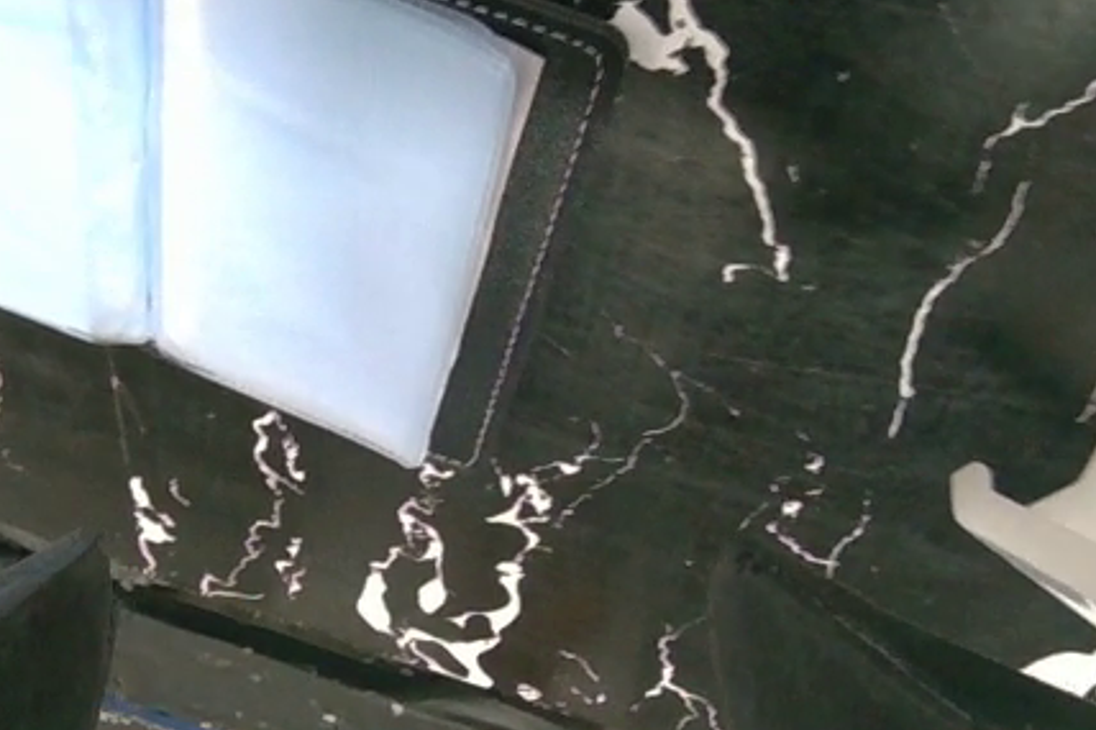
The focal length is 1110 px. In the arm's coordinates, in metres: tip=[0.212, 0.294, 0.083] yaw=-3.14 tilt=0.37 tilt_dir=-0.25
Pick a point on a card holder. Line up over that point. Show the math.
Card holder: pixel (152, 119)
Spot straight below the gripper: (541, 259)
Error right in the picture ≈ -0.069 m
Error up in the picture ≈ 0.019 m
Picture right, in the arm's axes = (cos(yaw), sin(yaw)) = (cos(-3.14), sin(-3.14)) = (-1.000, -0.002)
Picture up, in the arm's axes = (-sin(yaw), cos(yaw)) = (0.002, -1.000)
Move = error right · picture right + error up · picture up = -0.069 · (-1.000, -0.002) + 0.019 · (0.002, -1.000) = (0.069, -0.019) m
Target = tip + move = (0.212, 0.294) + (0.069, -0.019) = (0.281, 0.275) m
Distance to move = √(0.069² + (-0.019)²) = 0.072 m
Lined up before the move (within 0.02 m)? 0.072 ≥ 0.02, so no
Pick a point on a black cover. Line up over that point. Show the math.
Black cover: pixel (574, 42)
Spot straight below the gripper: (541, 259)
Error right in the picture ≈ 0.002 m
Error up in the picture ≈ 0.042 m
Picture right, in the arm's axes = (cos(yaw), sin(yaw)) = (cos(-3.14), sin(-3.14)) = (-1.000, -0.002)
Picture up, in the arm's axes = (-sin(yaw), cos(yaw)) = (0.002, -1.000)
Move = error right · picture right + error up · picture up = 0.002 · (-1.000, -0.002) + 0.042 · (0.002, -1.000) = (-0.002, -0.042) m
Target = tip + move = (0.212, 0.294) + (-0.002, -0.042) = (0.210, 0.252) m
Distance to move = √((-0.002)² + (-0.042)²) = 0.042 m
Lined up before the move (within 0.02 m)? 0.042 ≥ 0.02, so no
